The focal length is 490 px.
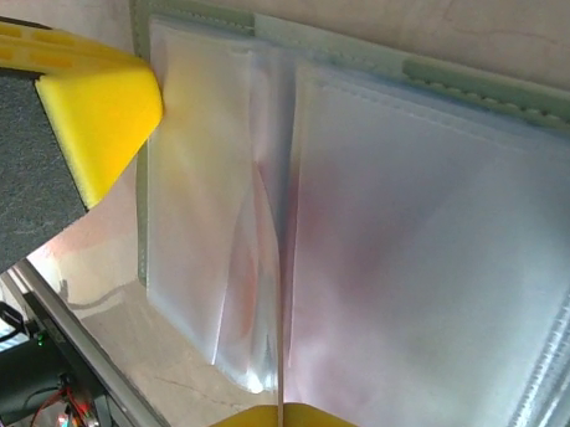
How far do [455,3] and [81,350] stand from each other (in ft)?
1.27

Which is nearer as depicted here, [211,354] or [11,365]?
[211,354]

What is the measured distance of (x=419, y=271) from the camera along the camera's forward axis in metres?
0.09

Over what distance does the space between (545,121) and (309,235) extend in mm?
51

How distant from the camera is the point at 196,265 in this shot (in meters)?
0.15

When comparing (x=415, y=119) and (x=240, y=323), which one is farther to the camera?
(x=240, y=323)

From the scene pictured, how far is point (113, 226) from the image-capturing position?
0.23 meters

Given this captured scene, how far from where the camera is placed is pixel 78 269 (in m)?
0.31

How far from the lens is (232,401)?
0.18 meters

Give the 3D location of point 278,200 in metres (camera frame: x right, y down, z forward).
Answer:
(-0.001, -0.003, 0.112)

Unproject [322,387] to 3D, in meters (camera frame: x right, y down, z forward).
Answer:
(0.009, 0.041, 0.112)

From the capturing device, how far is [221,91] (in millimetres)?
121

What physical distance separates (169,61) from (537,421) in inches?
4.80

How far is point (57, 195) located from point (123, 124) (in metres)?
0.03

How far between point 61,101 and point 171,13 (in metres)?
0.04

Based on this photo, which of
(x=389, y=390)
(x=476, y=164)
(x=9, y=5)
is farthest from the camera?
(x=9, y=5)

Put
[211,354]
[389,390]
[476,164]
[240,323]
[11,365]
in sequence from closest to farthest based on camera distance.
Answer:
[476,164] → [389,390] → [240,323] → [211,354] → [11,365]

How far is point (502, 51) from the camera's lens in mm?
74

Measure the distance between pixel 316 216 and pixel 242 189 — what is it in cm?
2.6

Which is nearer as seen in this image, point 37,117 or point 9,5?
point 37,117

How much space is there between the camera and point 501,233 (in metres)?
0.08

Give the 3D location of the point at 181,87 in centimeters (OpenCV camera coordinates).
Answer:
(-2.8, -3.4, 13.6)

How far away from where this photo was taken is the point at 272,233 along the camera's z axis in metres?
0.12
